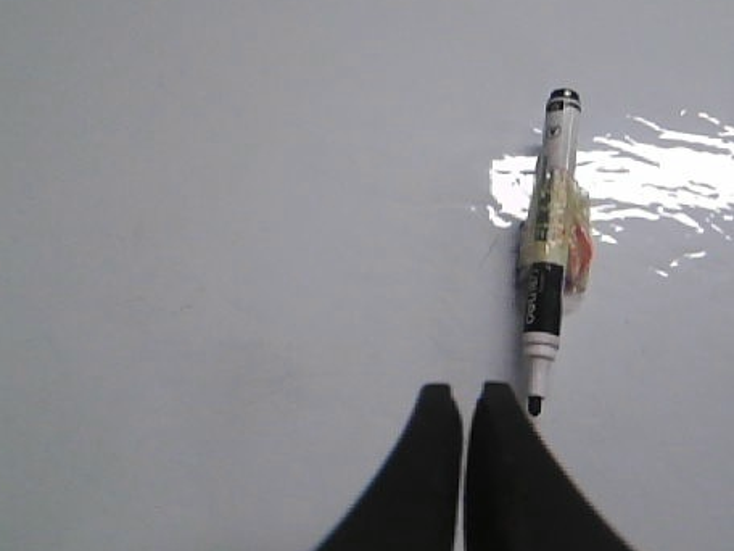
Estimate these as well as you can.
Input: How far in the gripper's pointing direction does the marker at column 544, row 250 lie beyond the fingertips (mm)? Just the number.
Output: 188
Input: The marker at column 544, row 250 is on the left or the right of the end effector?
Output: right
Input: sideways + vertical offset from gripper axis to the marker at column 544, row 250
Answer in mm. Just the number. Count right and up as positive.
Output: (34, -50)
